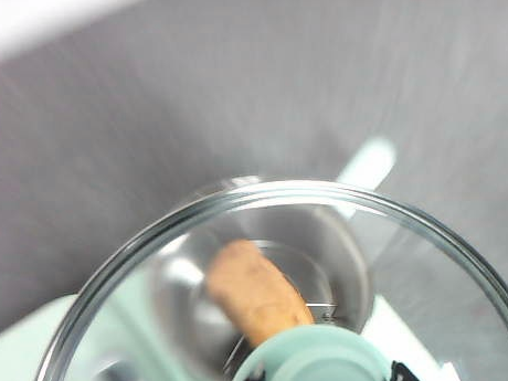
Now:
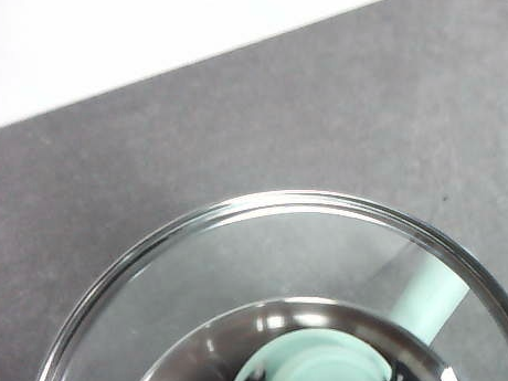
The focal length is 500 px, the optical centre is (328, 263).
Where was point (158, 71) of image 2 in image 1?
out of view
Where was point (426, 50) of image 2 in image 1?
out of view
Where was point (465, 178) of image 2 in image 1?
[415, 85]
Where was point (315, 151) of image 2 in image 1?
[288, 62]
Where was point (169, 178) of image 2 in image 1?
[168, 87]
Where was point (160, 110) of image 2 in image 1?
[156, 26]
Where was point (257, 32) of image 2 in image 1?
out of view
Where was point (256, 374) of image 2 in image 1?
on the gripper
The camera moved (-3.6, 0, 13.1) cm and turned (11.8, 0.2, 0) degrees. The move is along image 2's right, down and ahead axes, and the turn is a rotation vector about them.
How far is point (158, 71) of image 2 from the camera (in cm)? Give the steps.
Same point in image 1: out of view, so can't triangulate
Depth by eye: about 52.1 cm
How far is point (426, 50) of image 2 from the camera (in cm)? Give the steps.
Same point in image 1: out of view, so can't triangulate
Depth by eye: about 61.1 cm
